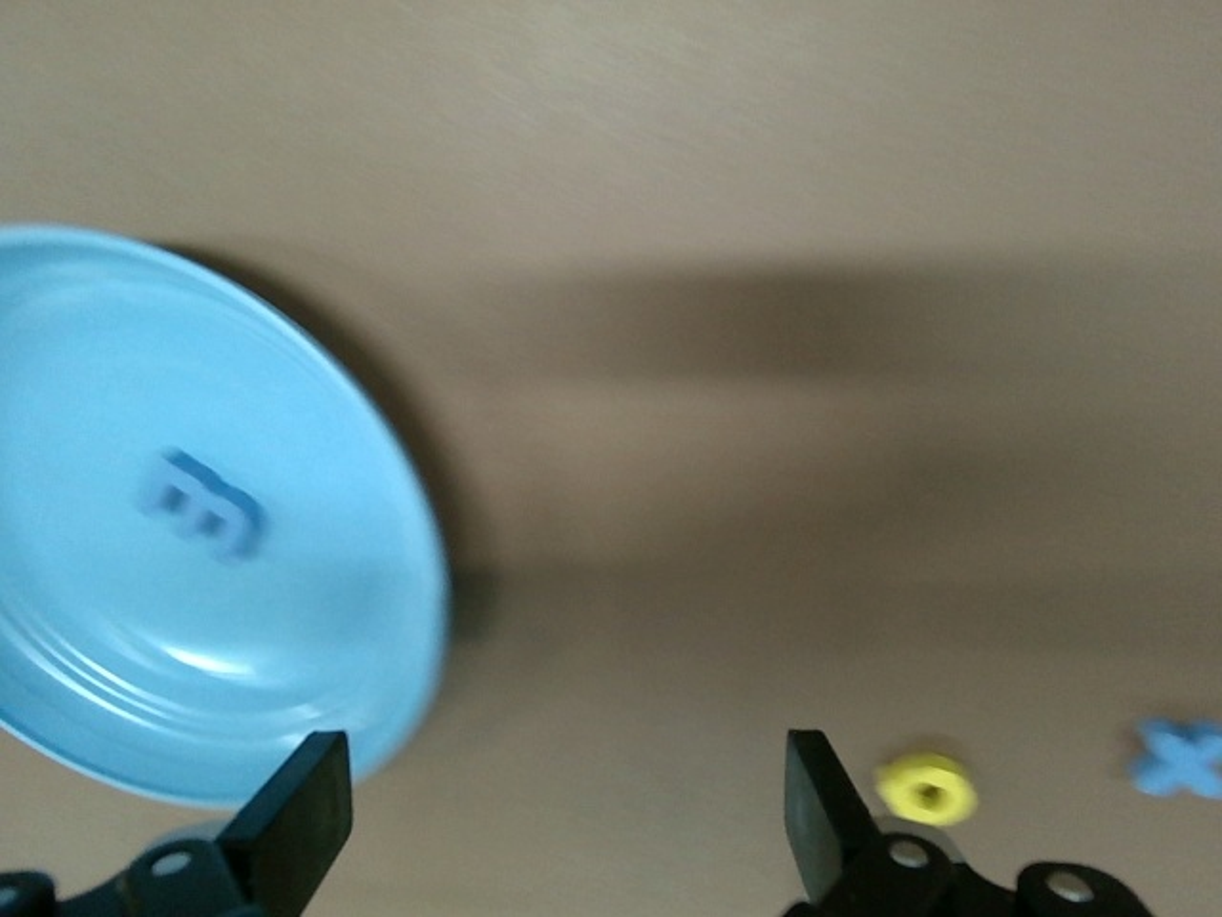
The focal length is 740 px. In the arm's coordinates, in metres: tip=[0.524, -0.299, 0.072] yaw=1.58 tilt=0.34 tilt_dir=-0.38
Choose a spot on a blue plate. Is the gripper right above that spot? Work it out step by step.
Blue plate: at (222, 564)
Going straight down, the gripper lands at: (616, 567)
Offset right in the image ≈ -0.134 m
Offset up in the image ≈ -0.005 m
Image right, in the arm's axes = (cos(yaw), sin(yaw)) = (cos(1.58), sin(1.58)) = (-0.009, 1.000)
Image up, in the arm's axes = (-sin(yaw), cos(yaw)) = (-1.000, -0.009)
Move = offset right × image right + offset up × image up = -0.134 × (-0.009, 1.000) + (-0.005) × (-1.000, -0.009) = (0.006, -0.134) m
Goal = tip + move = (0.524, -0.299) + (0.006, -0.134) = (0.530, -0.433) m
Length of the move = √(0.006² + (-0.134)²) = 0.134 m
Lined up (within 0.02 m)? 0.134 ≥ 0.02, so no
